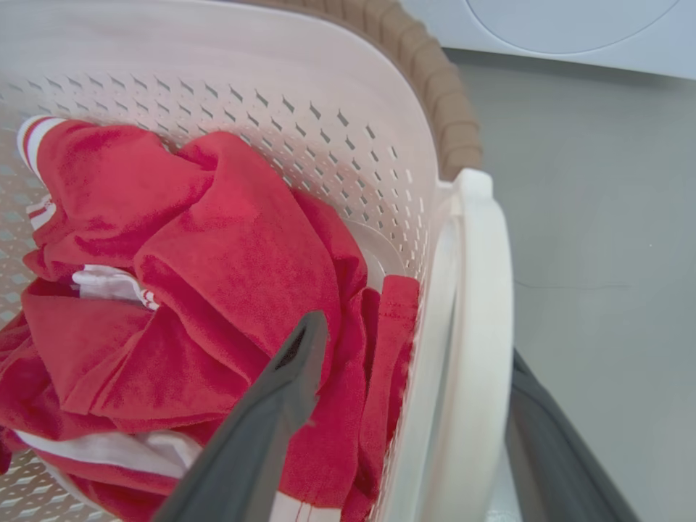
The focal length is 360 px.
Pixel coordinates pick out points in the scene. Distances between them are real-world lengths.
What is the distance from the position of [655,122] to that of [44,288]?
0.412 metres

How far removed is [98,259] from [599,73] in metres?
0.347

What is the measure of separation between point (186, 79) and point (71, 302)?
5.04 inches

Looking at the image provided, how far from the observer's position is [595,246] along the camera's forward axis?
8.85 inches

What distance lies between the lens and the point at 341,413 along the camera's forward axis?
0.496ft

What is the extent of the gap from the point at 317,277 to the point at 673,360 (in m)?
0.229

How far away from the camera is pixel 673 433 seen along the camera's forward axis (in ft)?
0.606

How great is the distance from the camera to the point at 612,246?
8.78 inches

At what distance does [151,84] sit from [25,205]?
11.7 cm

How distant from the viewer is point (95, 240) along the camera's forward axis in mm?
191

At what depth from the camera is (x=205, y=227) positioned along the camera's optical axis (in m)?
0.166

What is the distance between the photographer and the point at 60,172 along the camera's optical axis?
0.189 meters

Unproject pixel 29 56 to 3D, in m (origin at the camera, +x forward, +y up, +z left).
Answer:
(0.182, 0.095, 0.147)

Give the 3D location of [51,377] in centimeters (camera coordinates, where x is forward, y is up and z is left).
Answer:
(16.3, -5.1, 12.9)

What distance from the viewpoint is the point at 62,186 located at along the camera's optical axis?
19.2 centimetres

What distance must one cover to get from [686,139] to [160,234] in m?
0.341

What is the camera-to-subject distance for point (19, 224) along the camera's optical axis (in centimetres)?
22.2

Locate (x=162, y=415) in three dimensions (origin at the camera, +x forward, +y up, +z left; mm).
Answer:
(150, -63, 76)
